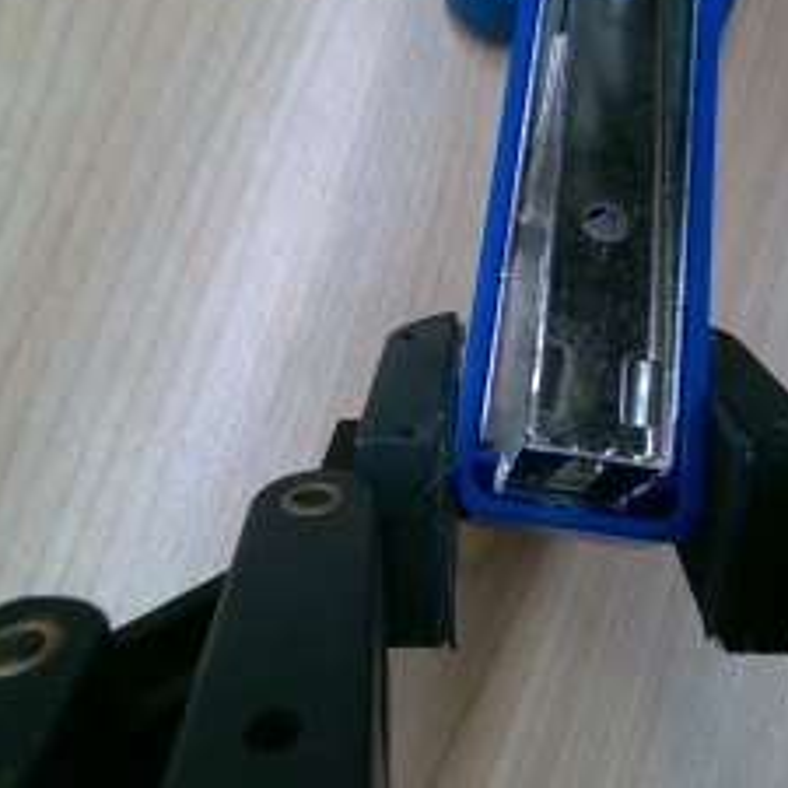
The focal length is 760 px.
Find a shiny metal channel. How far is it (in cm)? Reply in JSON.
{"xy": [586, 344], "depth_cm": 7.9}
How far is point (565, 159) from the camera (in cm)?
8.3
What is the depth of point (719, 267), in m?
0.129
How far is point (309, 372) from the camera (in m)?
0.122
